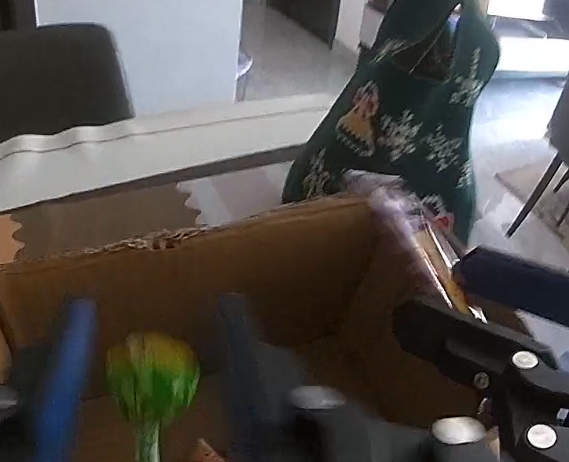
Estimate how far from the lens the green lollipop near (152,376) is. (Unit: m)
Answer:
0.106
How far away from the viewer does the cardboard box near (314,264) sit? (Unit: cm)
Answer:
27.6
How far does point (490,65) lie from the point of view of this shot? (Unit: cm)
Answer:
35.3
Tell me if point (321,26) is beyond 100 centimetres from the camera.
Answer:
Yep.
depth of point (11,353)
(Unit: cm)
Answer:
20.1
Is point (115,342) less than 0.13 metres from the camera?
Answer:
Nope.
